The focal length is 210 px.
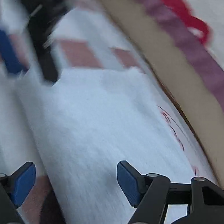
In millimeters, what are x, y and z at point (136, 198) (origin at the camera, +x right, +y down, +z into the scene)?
(13, 43, 98)

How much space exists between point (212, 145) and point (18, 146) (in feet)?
1.230

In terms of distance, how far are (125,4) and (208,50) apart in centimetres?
26.1

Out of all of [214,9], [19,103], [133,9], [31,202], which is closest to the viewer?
[31,202]

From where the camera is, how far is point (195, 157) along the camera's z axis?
343 mm

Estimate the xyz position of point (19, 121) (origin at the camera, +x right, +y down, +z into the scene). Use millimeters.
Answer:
(-87, 8, 186)

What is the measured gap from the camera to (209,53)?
0.390 m

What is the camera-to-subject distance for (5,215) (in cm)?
5.5

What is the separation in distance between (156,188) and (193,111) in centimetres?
37.9

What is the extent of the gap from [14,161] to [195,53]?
398mm

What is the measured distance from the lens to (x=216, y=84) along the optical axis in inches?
15.31

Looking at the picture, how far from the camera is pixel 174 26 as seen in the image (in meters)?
0.434

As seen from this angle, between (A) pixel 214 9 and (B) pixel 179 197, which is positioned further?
(A) pixel 214 9

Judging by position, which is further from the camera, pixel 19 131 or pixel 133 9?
pixel 133 9

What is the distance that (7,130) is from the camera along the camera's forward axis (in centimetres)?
17.3

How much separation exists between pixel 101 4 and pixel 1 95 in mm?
488

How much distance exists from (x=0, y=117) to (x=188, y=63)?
0.385m

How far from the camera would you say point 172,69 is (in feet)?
1.492

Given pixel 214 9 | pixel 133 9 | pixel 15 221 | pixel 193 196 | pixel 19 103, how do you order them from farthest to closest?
1. pixel 133 9
2. pixel 214 9
3. pixel 19 103
4. pixel 193 196
5. pixel 15 221

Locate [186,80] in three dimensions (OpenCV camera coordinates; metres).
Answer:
(0.163, -0.067, 0.435)

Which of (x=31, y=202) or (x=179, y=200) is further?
(x=31, y=202)

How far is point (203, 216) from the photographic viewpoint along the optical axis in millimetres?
60

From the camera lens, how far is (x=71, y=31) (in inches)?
13.81
